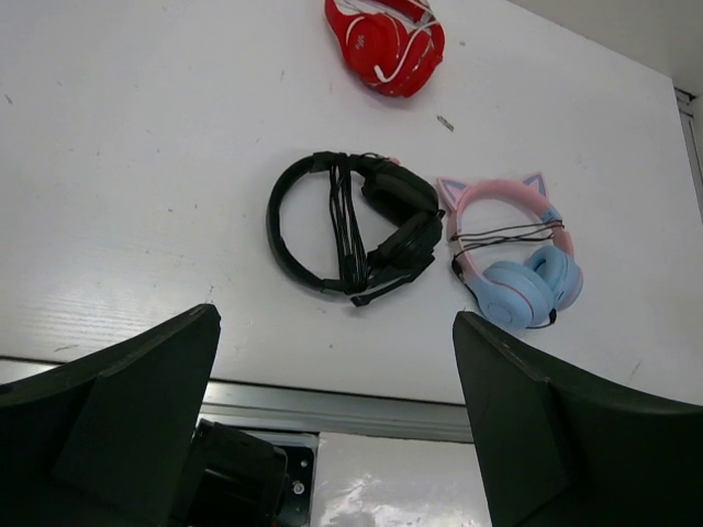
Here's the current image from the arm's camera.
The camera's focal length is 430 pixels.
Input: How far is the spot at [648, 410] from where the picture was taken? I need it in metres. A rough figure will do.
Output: 0.06 metres
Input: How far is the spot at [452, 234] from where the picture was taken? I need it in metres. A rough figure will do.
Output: 0.55 metres
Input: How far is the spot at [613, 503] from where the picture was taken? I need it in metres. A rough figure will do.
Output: 0.06 metres
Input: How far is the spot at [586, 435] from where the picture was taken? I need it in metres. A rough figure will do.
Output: 0.07 metres
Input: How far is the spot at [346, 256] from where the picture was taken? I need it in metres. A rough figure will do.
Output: 0.46 metres
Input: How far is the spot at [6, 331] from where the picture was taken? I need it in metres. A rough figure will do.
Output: 0.37 metres
